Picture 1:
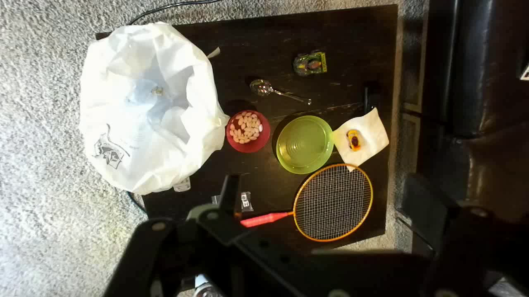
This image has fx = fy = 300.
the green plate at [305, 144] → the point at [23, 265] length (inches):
46.5
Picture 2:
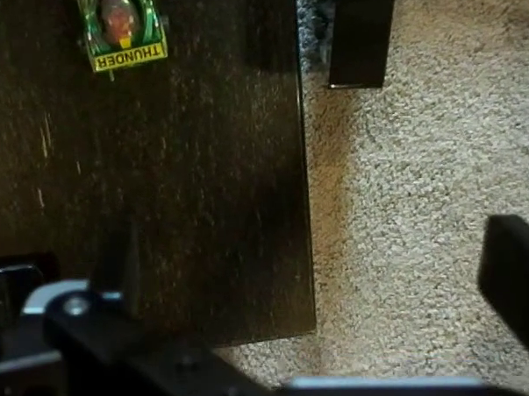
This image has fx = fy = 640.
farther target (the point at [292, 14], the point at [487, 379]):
point at [487, 379]
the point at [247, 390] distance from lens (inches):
3.5
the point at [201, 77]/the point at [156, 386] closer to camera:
point at [156, 386]
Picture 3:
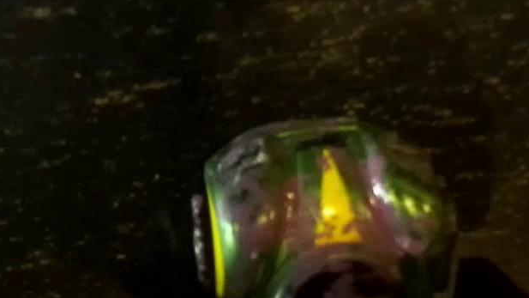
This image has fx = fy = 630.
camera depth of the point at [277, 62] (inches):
6.2
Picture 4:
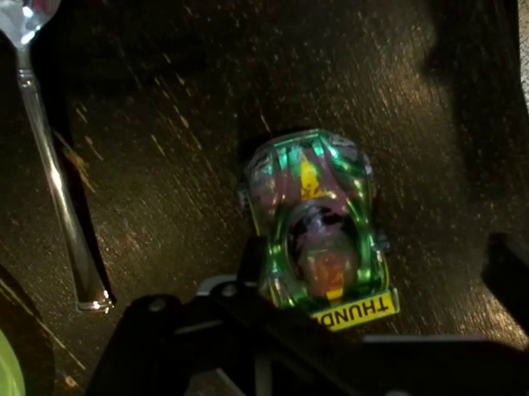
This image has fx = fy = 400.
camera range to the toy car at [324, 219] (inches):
6.0
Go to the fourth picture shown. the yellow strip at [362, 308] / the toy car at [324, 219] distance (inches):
1.5
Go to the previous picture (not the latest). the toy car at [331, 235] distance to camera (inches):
5.2
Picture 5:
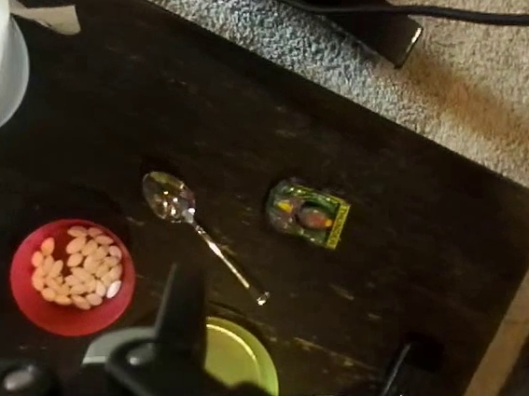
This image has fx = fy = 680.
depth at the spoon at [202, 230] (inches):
29.1
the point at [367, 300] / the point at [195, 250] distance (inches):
8.1
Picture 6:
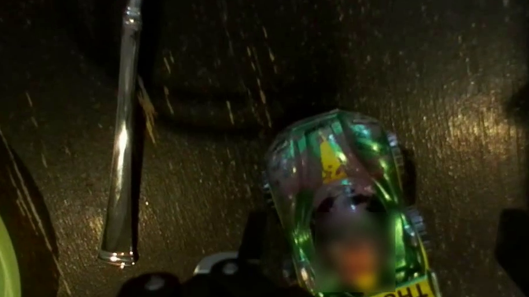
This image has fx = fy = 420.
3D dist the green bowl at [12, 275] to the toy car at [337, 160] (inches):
6.2
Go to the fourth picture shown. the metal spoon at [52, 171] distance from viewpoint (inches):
7.1
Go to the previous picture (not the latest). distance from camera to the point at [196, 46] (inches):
27.9
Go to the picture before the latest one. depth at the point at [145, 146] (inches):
28.2
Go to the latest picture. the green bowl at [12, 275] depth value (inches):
7.9
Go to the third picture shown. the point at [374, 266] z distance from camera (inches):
5.1
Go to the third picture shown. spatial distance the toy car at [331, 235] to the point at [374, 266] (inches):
0.4
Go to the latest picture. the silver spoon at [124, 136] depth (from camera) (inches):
7.5
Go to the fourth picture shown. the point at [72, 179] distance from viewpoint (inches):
7.5
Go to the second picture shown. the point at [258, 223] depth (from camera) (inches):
20.4
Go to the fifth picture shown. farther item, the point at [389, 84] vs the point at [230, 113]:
point at [389, 84]
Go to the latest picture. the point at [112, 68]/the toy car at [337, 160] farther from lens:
point at [112, 68]
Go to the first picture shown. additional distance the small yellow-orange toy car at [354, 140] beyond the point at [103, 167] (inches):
16.9
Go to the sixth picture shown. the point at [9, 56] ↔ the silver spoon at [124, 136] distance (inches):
2.3
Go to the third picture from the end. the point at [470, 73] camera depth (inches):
7.2
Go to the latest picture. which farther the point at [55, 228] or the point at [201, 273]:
point at [55, 228]
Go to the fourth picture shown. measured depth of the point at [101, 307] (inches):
8.3
